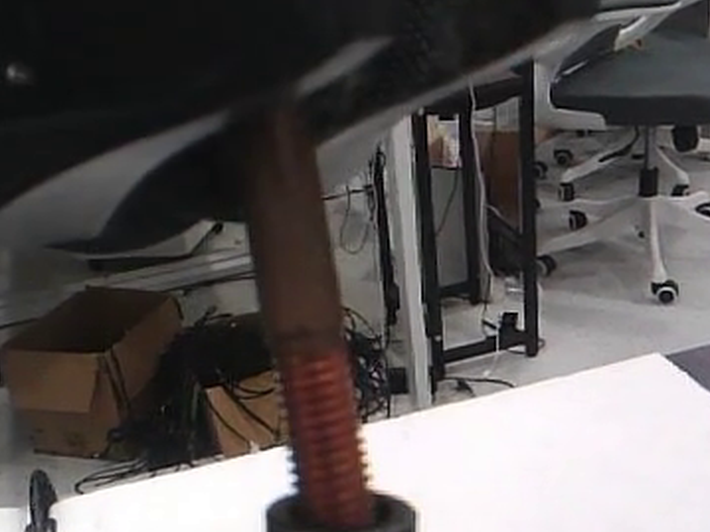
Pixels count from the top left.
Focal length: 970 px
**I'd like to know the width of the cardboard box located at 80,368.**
Approx. 0.42 metres

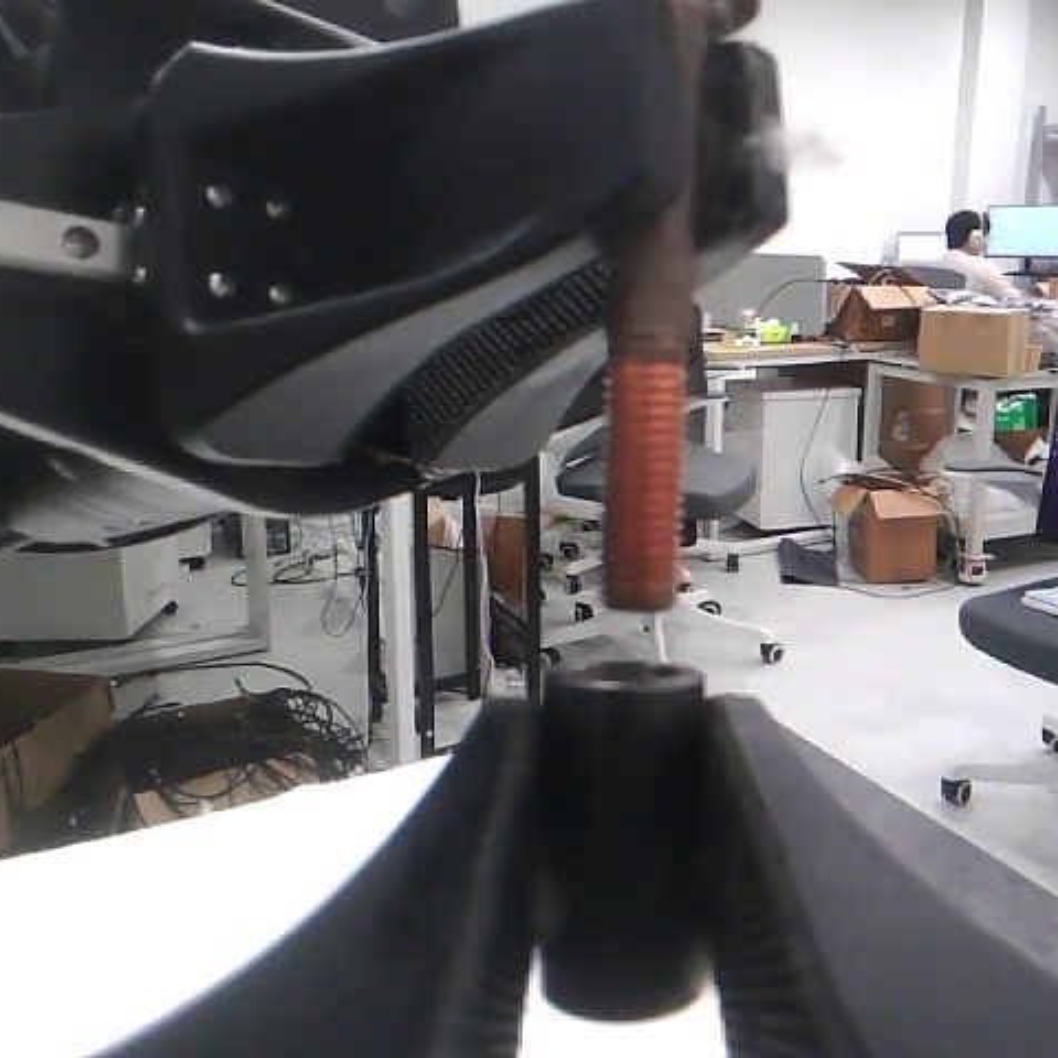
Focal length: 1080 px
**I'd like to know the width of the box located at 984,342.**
Approx. 0.20 metres

